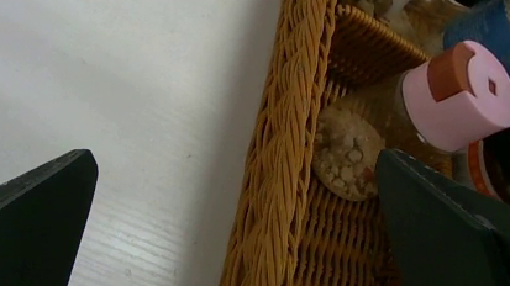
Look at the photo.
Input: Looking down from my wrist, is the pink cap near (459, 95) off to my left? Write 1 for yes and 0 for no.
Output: 0
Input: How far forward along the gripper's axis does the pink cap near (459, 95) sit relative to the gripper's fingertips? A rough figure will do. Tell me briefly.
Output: About 60 mm, forward only.
